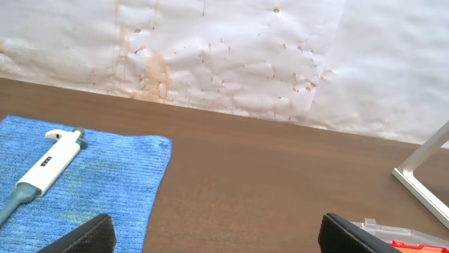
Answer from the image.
Query: What is the Euclidean distance from the gripper fingertips to the pipette at (45, 169)? Measure in centimetres. A rough figure will do. Just the number.
Result: 30
Query: In gripper-forward terms, how far away is the cloth at (118, 183) from the tips? Measure in centimetres. A rough figure will do. Just the number.
Result: 20
Query: Relative to where the hand is now, is the cloth at (118, 183) left or right?
Result: left
